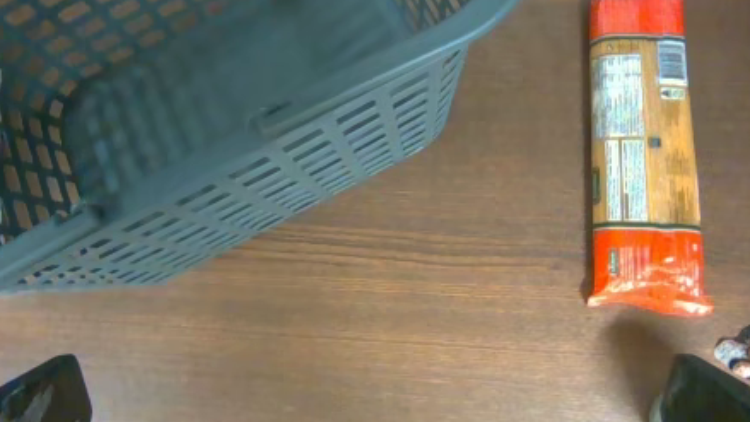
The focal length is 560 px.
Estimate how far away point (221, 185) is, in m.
0.331
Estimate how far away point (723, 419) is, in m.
0.074
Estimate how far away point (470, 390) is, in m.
0.484
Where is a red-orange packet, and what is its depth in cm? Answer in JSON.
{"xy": [646, 216], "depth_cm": 47.6}
